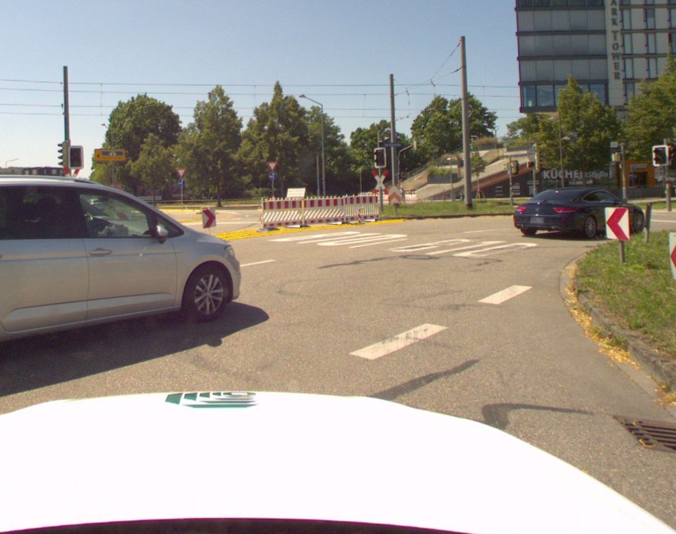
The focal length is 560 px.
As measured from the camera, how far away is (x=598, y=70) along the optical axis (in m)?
71.4

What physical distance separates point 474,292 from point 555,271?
2.78 m

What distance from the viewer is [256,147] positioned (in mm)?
54060

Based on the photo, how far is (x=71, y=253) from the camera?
4.86 meters

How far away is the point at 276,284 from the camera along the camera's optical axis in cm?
846

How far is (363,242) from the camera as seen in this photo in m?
15.1

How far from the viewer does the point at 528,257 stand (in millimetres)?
12318

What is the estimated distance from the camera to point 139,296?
555 centimetres

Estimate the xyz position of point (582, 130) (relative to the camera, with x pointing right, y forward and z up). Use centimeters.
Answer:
(2170, 5708, 1284)

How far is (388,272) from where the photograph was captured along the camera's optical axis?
9.94 meters

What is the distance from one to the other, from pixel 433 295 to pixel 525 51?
225 feet

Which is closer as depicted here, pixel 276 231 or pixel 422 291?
pixel 422 291

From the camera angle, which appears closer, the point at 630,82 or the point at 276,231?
the point at 276,231

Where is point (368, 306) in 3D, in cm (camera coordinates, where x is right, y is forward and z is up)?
(30, 726, -46)

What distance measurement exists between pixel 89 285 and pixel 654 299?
20.1 feet

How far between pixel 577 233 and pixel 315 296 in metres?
11.0

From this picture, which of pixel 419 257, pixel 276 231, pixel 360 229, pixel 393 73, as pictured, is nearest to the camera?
pixel 419 257

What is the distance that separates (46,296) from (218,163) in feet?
177

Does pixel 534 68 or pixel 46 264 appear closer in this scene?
pixel 46 264

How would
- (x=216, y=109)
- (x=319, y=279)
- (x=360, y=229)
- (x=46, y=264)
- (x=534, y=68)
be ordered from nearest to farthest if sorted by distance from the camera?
(x=46, y=264) < (x=319, y=279) < (x=360, y=229) < (x=216, y=109) < (x=534, y=68)

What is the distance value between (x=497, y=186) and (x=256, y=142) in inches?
1182

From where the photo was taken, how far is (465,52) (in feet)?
94.1

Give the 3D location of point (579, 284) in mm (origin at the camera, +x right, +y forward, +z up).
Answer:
(3073, 8567, -149)
